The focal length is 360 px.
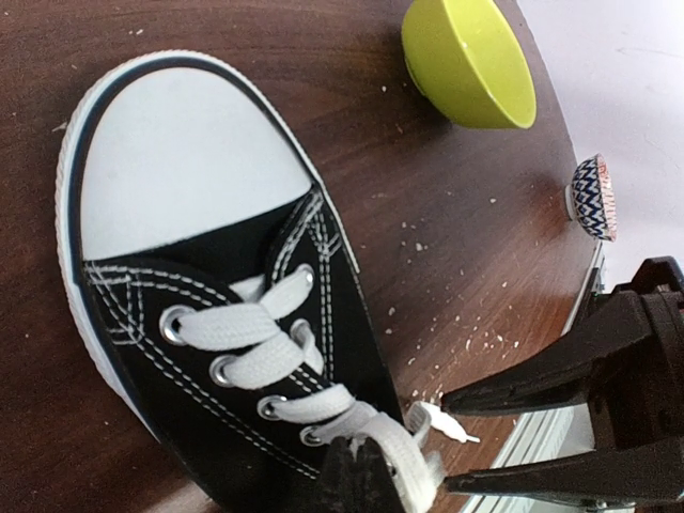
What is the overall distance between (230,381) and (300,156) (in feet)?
0.229

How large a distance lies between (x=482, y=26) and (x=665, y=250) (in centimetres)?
58.7

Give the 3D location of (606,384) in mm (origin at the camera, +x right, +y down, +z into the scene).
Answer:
(107, 49, 120)

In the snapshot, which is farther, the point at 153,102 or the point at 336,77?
the point at 336,77

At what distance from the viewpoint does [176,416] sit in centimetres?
7.7

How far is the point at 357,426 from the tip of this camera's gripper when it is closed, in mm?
9

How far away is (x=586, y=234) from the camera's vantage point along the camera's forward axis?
479mm

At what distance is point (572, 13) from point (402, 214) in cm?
55.3

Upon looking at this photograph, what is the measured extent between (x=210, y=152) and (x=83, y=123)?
0.033m

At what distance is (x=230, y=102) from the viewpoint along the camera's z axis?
0.086 m

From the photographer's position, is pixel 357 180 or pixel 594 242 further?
pixel 594 242

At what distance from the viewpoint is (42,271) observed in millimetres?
80

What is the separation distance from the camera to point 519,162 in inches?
12.07

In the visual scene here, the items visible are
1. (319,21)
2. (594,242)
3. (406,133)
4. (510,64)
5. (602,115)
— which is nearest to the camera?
(319,21)

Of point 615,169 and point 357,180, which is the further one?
point 615,169

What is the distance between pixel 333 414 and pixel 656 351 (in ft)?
0.348

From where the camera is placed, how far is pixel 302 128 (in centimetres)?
14.7

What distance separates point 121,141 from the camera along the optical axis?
0.067 metres

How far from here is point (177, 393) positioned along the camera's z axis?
77mm

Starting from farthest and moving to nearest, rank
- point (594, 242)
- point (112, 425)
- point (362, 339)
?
point (594, 242) > point (362, 339) > point (112, 425)

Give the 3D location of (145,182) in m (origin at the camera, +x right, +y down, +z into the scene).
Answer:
(-0.046, -0.019, 0.071)

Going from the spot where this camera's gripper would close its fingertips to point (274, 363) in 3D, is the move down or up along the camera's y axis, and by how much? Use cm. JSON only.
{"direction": "up", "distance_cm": 3.0}

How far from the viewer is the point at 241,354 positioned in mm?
82

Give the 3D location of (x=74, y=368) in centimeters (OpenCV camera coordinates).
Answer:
(-8.3, 3.0, 8.4)

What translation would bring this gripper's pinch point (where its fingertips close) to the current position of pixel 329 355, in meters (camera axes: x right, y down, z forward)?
(-0.008, -0.024, 0.022)

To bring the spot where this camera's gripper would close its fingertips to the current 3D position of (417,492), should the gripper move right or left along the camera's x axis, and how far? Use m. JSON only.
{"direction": "right", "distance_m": 0.017}

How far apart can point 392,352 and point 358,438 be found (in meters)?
0.085
